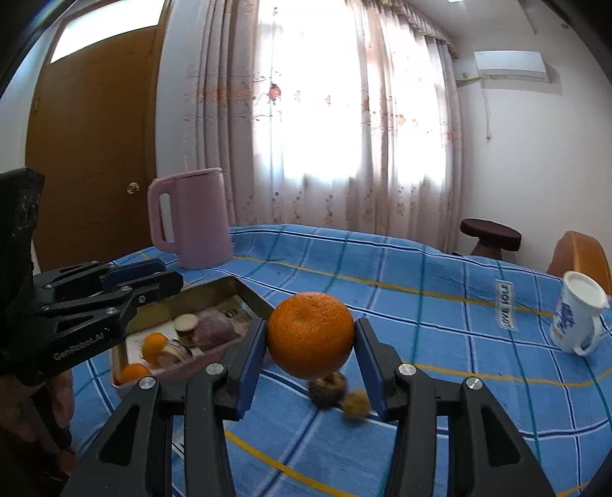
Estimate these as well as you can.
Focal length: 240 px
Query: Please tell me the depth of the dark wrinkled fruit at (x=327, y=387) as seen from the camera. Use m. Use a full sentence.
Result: From where the picture was taken, the dark wrinkled fruit at (x=327, y=387) is about 0.19m away.
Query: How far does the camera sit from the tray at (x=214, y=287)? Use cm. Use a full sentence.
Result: The range from the camera to the tray at (x=214, y=287) is 33cm.
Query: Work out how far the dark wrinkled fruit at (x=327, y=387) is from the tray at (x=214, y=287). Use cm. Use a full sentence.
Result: The distance of the dark wrinkled fruit at (x=327, y=387) from the tray at (x=214, y=287) is about 23cm.
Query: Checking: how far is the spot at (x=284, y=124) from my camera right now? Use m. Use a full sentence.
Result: The spot at (x=284, y=124) lies at roughly 1.03m from the camera.
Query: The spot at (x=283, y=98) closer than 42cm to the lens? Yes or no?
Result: No.
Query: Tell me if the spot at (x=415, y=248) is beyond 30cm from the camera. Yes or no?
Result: Yes.
